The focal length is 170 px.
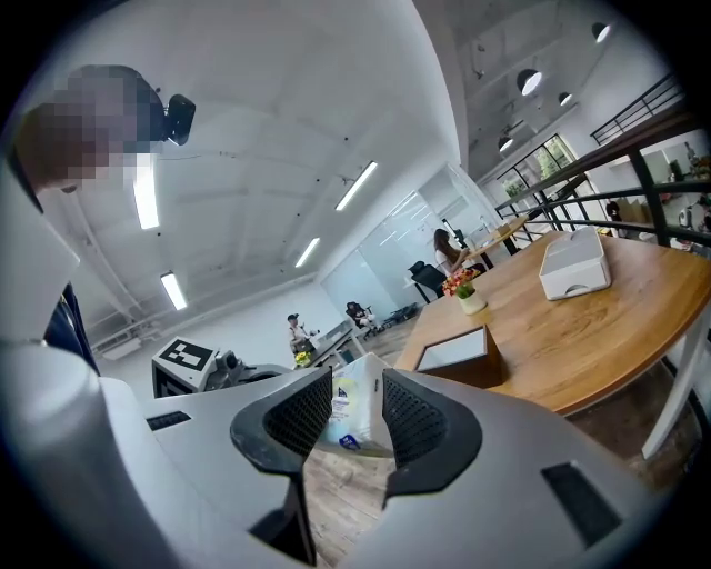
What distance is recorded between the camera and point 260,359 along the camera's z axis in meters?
3.879

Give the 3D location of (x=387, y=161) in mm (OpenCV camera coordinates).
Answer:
(674, -2793, 3290)

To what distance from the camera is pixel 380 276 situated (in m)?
4.445

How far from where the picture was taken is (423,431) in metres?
0.060

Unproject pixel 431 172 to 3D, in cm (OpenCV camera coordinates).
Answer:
(153.2, -231.2, 293.2)

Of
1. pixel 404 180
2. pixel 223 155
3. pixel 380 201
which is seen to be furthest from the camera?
pixel 380 201

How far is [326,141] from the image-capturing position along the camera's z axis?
2448 millimetres

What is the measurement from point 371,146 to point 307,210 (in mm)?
2117

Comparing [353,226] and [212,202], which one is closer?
[212,202]

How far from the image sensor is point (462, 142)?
1879 mm

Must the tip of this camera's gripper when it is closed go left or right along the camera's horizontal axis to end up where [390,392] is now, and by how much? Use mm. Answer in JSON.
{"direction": "right", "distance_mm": 27}

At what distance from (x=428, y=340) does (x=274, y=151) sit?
10.648 ft

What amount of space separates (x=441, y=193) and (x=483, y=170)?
90.21 inches

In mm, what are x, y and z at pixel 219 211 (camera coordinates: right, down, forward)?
(-2540, -1342, 2433)

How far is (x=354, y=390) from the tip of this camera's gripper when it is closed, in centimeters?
5.5

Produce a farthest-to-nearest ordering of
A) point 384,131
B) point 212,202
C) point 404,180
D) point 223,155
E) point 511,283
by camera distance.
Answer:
point 404,180, point 384,131, point 212,202, point 223,155, point 511,283

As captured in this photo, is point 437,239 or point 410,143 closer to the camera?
point 437,239

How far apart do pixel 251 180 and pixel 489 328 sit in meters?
3.530

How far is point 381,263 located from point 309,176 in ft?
8.738

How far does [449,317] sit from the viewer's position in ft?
2.478

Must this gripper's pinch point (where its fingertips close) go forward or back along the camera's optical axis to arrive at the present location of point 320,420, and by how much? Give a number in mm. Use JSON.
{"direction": "back", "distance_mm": 21}

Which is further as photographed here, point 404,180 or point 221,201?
point 404,180

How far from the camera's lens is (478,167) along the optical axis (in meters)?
3.740

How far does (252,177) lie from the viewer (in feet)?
7.579

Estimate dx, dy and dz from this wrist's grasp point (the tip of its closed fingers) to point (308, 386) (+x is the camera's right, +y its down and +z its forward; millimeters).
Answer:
(-19, 1, -27)

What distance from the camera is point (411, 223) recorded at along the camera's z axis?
360.4 centimetres

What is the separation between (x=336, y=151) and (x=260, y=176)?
149.2 centimetres
